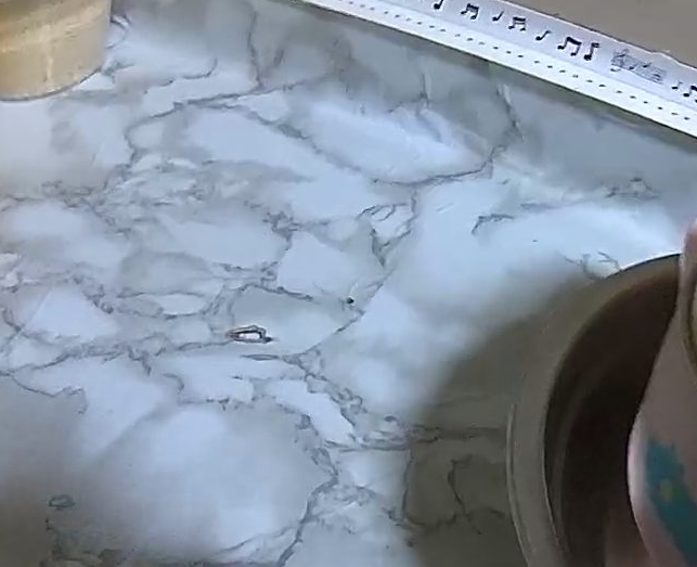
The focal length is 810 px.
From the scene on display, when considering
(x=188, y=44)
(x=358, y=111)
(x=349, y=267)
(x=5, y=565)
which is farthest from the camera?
(x=188, y=44)

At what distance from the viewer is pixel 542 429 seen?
18.9 cm

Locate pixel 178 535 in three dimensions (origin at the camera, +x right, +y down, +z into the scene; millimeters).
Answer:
(-52, 71, 226)

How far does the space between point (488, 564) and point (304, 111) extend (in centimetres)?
25.5

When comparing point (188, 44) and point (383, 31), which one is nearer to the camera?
point (383, 31)

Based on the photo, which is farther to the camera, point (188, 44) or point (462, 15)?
point (188, 44)

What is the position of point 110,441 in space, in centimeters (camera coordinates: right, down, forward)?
(-7.8, 4.8, 25.1)

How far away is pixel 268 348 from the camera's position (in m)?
0.281

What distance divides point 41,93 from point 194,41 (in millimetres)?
89

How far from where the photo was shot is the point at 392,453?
248mm

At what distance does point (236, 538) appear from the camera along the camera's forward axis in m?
0.225

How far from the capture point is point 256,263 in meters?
0.314

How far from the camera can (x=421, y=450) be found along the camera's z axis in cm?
24.9

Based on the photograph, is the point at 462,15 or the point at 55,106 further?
the point at 55,106

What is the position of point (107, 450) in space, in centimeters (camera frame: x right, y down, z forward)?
(-7.8, 5.0, 24.8)

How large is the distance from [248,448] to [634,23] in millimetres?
225

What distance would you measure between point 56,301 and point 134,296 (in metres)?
0.031

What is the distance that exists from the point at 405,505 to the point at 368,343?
0.068 meters

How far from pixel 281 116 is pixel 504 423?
207 mm

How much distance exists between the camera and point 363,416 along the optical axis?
0.259 meters

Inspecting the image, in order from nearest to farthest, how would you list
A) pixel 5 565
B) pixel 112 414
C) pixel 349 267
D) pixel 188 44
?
pixel 5 565 → pixel 112 414 → pixel 349 267 → pixel 188 44

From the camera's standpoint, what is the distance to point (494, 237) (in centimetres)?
32.9

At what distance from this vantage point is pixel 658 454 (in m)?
0.171
